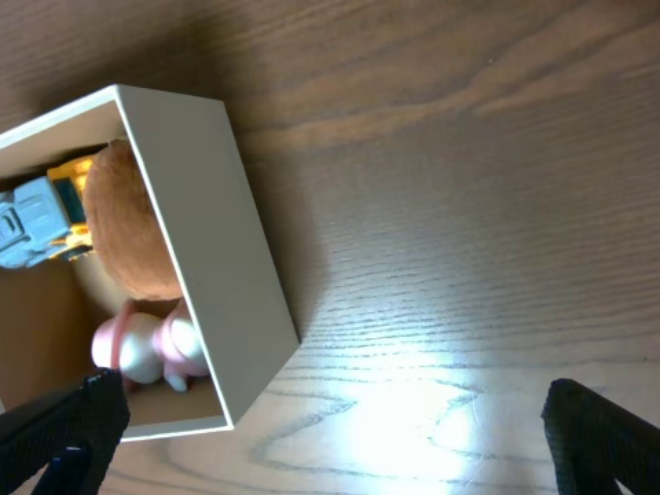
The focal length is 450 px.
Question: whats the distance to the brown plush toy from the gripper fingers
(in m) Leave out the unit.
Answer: 0.201

